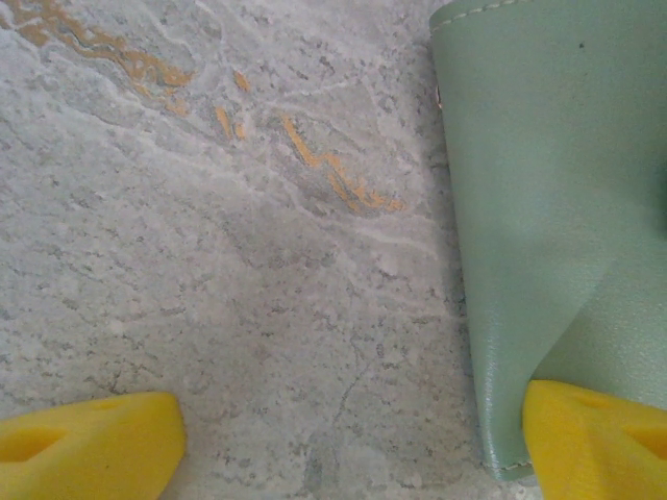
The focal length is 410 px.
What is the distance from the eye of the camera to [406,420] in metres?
0.10

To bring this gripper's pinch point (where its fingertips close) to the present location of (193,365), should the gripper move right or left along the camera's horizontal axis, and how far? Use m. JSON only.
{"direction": "left", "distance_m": 0.034}

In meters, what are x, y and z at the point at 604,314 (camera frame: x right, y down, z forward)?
(0.054, 0.013, 0.082)

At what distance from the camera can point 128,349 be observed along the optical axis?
89 millimetres

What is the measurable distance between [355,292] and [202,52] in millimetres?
62

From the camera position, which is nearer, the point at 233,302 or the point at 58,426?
the point at 58,426

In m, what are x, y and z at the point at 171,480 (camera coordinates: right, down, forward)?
(-0.038, 0.052, 0.091)

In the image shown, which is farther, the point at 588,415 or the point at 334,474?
the point at 334,474

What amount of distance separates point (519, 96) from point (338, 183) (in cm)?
4.1

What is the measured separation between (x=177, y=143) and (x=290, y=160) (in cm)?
2.4

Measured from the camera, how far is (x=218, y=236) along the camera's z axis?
90mm

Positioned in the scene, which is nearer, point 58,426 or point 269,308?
point 58,426

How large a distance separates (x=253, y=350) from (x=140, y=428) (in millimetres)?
27

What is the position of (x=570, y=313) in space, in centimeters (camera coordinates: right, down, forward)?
(4.7, 1.3, 8.3)

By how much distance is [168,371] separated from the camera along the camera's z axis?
0.295 ft

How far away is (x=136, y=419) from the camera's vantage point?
0.08 metres

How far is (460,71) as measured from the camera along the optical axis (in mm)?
81

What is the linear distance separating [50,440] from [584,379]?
103mm

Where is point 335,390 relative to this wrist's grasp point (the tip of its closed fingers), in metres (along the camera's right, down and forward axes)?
(-0.002, -0.003, 0.001)

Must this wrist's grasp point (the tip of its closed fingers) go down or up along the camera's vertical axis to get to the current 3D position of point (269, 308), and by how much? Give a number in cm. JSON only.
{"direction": "up", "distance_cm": 2.2}

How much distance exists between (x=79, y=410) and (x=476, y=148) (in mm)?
90

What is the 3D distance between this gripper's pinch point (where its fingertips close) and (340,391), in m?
0.003

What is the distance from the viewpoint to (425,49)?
0.306 ft

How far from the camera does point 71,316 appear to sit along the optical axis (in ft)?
0.29

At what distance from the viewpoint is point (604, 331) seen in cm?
8.3
